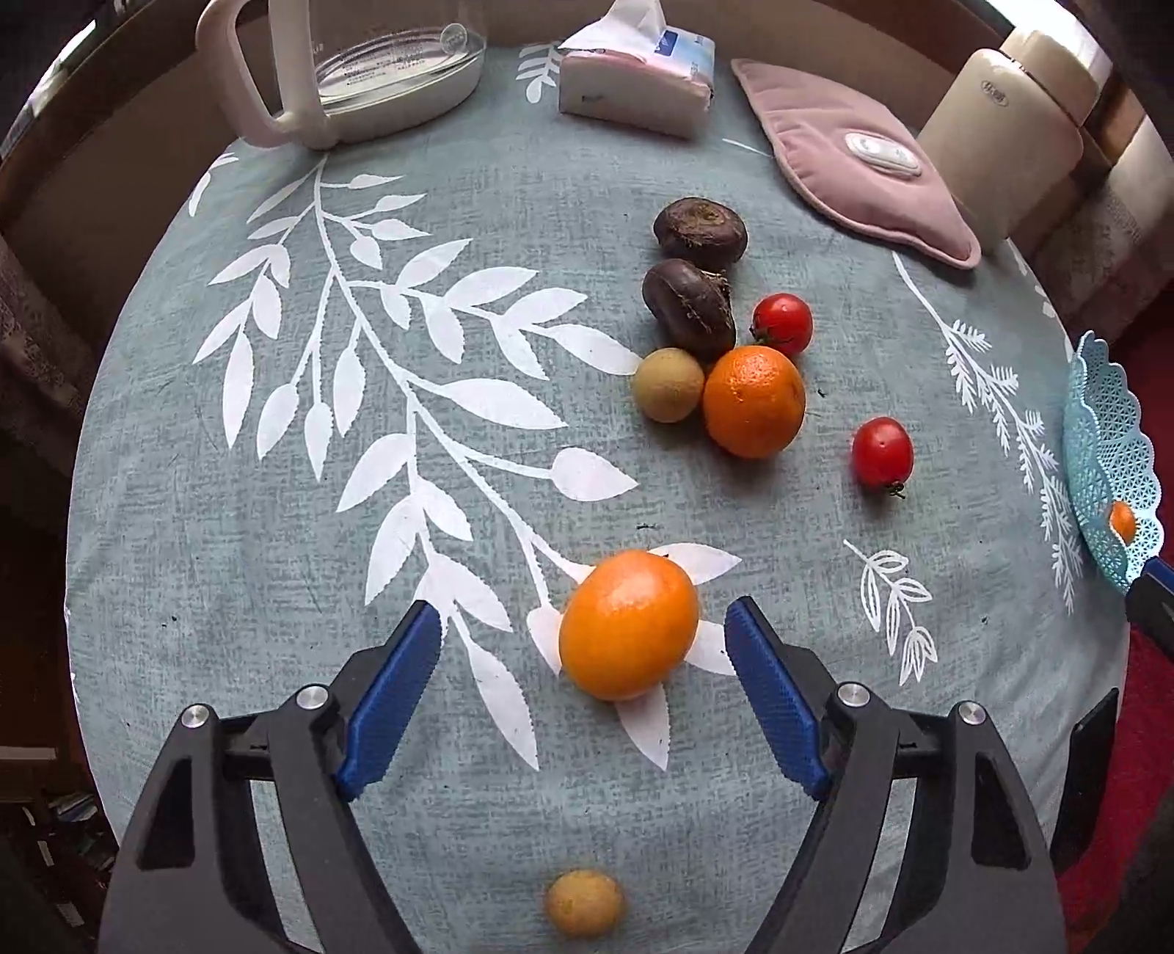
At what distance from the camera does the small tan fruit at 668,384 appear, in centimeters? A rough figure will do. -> about 15 cm
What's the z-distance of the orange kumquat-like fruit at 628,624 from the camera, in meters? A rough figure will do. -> about 0.11 m
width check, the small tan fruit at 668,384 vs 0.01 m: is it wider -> yes
